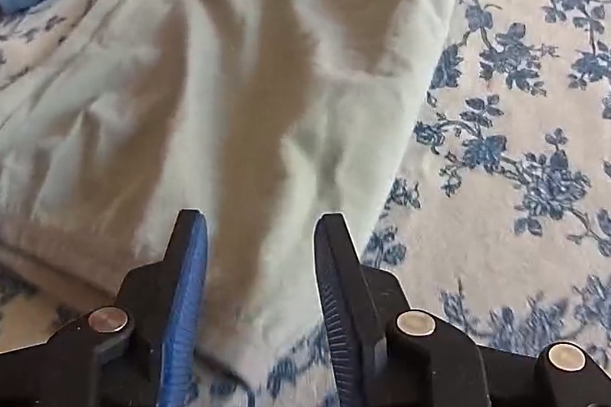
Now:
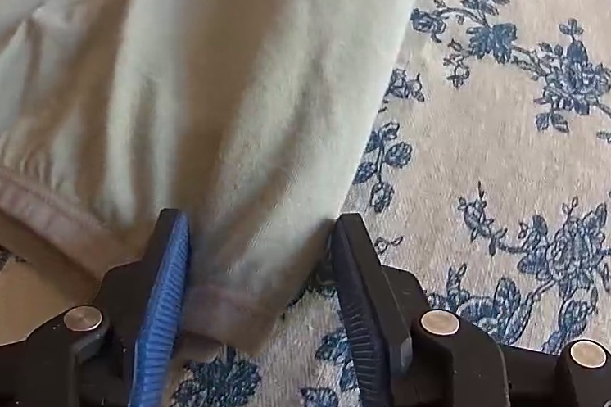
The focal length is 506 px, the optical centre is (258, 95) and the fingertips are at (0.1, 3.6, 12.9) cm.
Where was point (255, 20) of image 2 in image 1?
[281, 128]
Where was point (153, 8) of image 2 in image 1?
[194, 111]
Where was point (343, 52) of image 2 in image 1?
[354, 160]
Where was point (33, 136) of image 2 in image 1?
[90, 217]
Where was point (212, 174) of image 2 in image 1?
[242, 270]
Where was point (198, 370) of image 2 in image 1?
out of view
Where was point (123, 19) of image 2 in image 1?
[169, 120]
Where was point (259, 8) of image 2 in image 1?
[285, 117]
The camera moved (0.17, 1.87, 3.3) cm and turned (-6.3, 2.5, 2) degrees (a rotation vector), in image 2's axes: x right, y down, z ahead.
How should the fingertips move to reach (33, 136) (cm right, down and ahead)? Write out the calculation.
Same point in image 1: (90, 217)
Lens distortion: too large to triangulate
Estimated depth ≈ 15.2 cm
Right of the camera ≈ -7.3 cm
Down from the camera ≈ 1.3 cm
From the fingertips = (right, down, depth) − fingertips = (-7.3, 1.3, 15.2) − (0.1, 3.6, 12.9) = (-7.4, -2.3, 2.3) cm
Would closing now pinch that exact spot? no
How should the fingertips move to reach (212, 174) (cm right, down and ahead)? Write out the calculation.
Same point in image 1: (242, 270)
Lens distortion: too large to triangulate
Estimated depth ≈ 12.7 cm
Right of the camera = (x − centre x) × depth ÷ focal length = (212 − 258) × 12.7 ÷ 506 = -1.2 cm
Down from the camera = (y − centre y) × depth ÷ focal length = (174 − 95) × 12.7 ÷ 506 = 2.0 cm
From the fingertips = (right, down, depth) − fingertips = (-1.2, 2.0, 12.7) − (0.1, 3.6, 12.9) = (-1.3, -1.6, -0.2) cm
Would closing now pinch that exact spot? maybe
